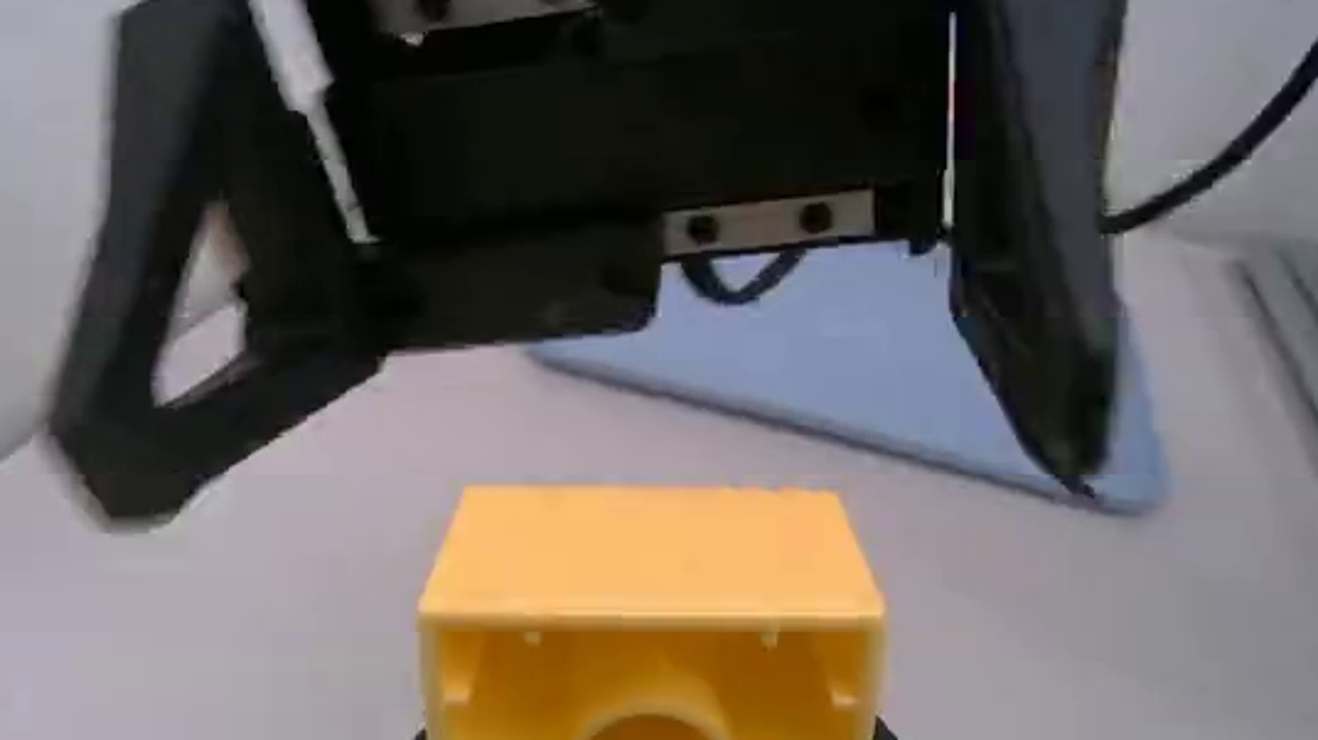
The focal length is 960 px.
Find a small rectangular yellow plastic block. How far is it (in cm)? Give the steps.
Location: (652, 665)
Edges: (429, 736), (871, 736)
Size in pixels = 871 - 429 = 442 px
Physical size ≈ 3.3 cm
Depth = focal length × physical size / size in pixels = 960 × 3.3 / 442 = 7.2 cm
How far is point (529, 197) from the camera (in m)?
0.161
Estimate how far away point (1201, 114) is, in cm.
79.7
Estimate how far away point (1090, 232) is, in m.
0.091
